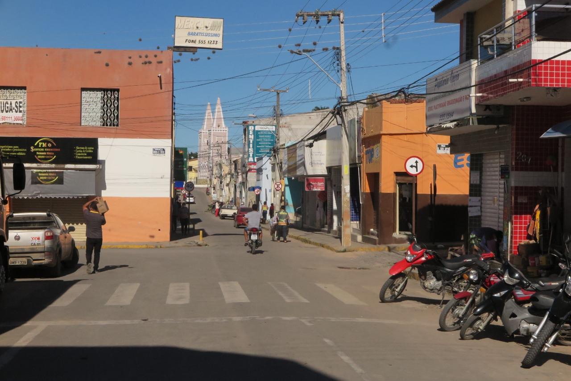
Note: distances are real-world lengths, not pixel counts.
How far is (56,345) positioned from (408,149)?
19.9 metres

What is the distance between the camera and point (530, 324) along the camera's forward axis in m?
7.91

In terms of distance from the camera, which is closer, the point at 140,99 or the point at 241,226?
the point at 140,99

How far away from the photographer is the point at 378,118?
25.8 metres

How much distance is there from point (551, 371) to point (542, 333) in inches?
18.5

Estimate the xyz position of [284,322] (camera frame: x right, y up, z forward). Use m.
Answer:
(-0.01, -2.01, 9.09)

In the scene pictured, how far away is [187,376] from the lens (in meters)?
6.08

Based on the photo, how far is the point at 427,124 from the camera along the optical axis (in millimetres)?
17984

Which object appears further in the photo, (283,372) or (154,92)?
(154,92)

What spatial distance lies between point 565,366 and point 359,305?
4497mm

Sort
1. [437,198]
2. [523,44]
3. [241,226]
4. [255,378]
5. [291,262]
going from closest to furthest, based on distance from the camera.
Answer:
[255,378]
[523,44]
[291,262]
[437,198]
[241,226]

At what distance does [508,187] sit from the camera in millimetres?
15297

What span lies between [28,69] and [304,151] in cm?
1637

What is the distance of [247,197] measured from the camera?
241 feet

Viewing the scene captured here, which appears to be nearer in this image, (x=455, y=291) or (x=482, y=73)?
(x=455, y=291)

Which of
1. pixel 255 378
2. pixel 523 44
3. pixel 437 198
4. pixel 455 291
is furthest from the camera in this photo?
pixel 437 198

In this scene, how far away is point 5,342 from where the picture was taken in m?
7.62

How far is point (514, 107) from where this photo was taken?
1474 centimetres

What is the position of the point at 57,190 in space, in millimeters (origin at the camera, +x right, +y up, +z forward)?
(-10152, -10, 26609)

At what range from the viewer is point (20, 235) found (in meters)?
14.2

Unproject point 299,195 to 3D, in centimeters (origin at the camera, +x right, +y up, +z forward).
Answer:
(117, -39, 4962)

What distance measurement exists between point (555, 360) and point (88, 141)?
942 inches

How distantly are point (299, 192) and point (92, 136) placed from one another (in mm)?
24037
